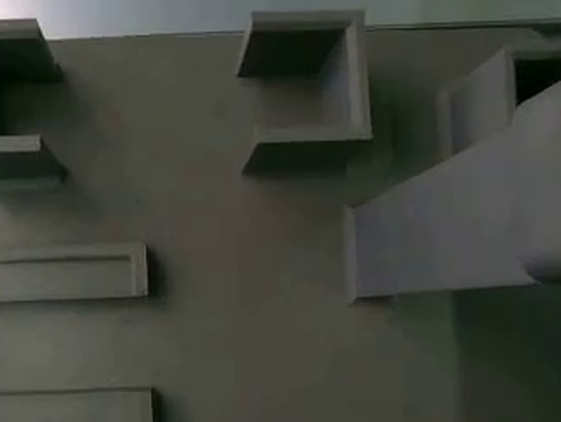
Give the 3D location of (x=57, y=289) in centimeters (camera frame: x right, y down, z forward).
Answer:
(-7.0, 2.4, 21.2)

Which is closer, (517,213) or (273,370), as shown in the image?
(517,213)

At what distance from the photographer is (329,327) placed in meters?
0.235

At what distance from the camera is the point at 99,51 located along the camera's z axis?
234 mm

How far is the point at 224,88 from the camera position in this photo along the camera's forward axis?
9.41 inches

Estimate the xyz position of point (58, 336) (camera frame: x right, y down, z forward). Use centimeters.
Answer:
(-7.2, 4.1, 21.8)

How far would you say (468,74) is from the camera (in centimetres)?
25.6

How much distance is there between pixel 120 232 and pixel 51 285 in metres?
0.029

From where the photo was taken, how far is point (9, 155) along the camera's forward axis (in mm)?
193

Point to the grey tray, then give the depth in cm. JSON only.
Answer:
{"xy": [196, 329], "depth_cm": 22.7}

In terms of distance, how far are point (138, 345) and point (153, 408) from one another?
0.070ft

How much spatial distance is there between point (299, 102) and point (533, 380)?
4.83 inches

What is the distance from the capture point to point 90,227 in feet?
0.739

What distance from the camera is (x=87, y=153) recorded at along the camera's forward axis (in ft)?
0.750

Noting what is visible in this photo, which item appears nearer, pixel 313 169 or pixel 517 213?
pixel 517 213

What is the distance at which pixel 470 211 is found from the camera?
0.456ft

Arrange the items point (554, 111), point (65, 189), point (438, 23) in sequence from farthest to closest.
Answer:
point (438, 23) → point (65, 189) → point (554, 111)

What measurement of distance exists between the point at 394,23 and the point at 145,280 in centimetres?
12.7
